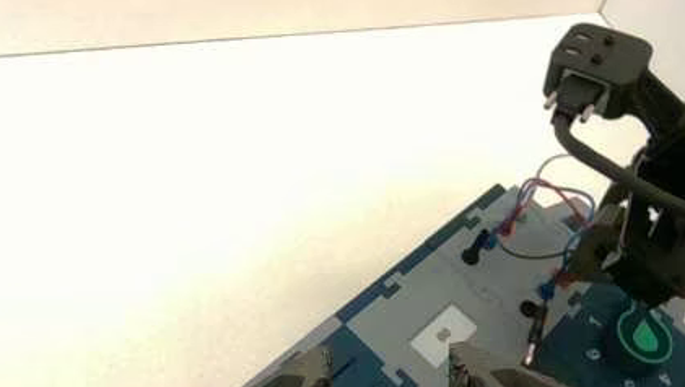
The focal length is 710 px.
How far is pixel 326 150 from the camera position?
684 mm

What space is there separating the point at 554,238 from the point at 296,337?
21.6cm

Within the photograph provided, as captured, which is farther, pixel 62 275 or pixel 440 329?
pixel 62 275

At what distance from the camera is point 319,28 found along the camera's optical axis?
2.602 feet

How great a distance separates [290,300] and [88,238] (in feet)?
0.55

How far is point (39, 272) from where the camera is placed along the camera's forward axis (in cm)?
53.1

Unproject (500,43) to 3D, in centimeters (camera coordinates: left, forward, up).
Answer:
(-19.1, 86.7, 18.0)

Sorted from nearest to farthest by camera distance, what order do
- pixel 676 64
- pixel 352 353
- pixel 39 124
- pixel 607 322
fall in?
pixel 352 353
pixel 607 322
pixel 39 124
pixel 676 64

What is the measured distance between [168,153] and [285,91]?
5.81 inches

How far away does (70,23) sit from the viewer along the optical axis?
670 millimetres

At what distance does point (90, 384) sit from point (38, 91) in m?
0.30

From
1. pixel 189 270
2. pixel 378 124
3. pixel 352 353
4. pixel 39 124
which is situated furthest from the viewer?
pixel 378 124

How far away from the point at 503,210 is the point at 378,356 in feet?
0.59

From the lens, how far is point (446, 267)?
20.08 inches

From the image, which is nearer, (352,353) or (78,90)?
(352,353)

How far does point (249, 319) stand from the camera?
54.6 cm

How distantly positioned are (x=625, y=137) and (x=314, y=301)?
1.448ft

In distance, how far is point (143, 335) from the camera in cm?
51.6

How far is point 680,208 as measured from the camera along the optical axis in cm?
36.1

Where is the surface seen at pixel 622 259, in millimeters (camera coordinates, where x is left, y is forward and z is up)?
(-147, 369, -35)

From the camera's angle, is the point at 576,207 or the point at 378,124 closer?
the point at 576,207

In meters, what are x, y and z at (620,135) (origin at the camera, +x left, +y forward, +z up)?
(-0.315, 0.803, 0.065)

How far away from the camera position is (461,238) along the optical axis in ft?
1.74
